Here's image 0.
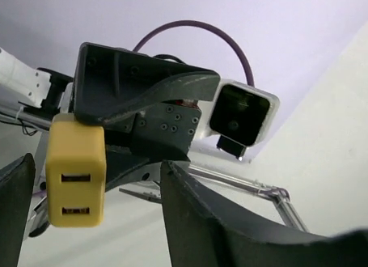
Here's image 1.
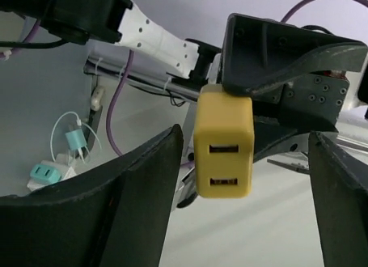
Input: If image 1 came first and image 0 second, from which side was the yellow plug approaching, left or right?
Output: right
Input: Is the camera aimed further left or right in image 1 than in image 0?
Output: left
